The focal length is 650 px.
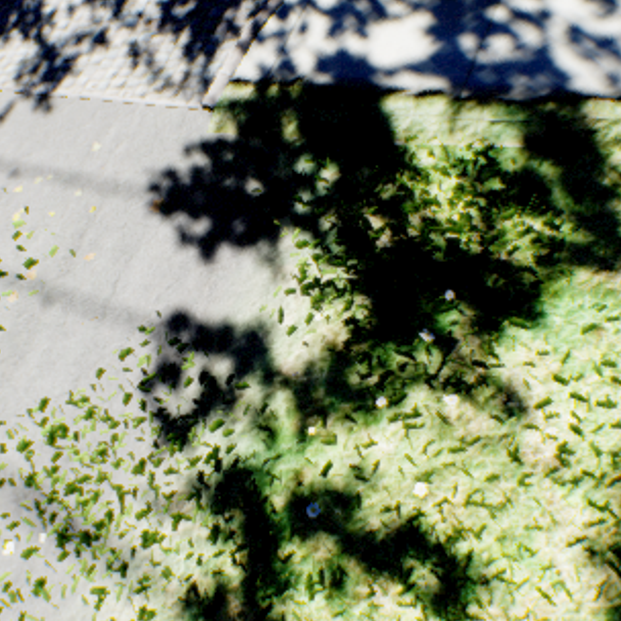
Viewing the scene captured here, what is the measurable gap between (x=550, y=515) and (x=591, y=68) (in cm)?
314

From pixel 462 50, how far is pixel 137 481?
4054 mm

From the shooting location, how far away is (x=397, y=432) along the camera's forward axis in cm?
396

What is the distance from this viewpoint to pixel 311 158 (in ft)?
17.3

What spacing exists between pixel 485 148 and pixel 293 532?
9.69 ft

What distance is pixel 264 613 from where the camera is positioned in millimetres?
3594

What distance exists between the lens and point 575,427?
12.0 ft

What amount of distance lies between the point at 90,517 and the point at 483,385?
103 inches

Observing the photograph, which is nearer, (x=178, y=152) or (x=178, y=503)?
(x=178, y=503)

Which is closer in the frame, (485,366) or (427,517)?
(427,517)

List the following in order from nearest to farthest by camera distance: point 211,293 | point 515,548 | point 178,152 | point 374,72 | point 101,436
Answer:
1. point 515,548
2. point 101,436
3. point 211,293
4. point 374,72
5. point 178,152

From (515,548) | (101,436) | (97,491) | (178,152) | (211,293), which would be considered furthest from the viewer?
(178,152)

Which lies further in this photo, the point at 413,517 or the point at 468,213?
the point at 468,213

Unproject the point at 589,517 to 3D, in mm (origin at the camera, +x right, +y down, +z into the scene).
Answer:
(1394, 1055, 3477)

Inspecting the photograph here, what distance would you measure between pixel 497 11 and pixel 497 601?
435 centimetres

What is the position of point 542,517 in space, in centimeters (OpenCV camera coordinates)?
(118, 108, 353)

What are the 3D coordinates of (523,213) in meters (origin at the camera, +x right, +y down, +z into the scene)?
(1.38, -0.64, 4.49)

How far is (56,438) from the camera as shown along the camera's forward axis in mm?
4568

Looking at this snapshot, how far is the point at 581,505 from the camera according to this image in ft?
11.5

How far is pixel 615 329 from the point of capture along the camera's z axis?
12.9 ft

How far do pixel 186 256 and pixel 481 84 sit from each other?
256 centimetres

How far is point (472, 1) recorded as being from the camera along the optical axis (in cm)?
551

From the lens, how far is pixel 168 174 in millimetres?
5657
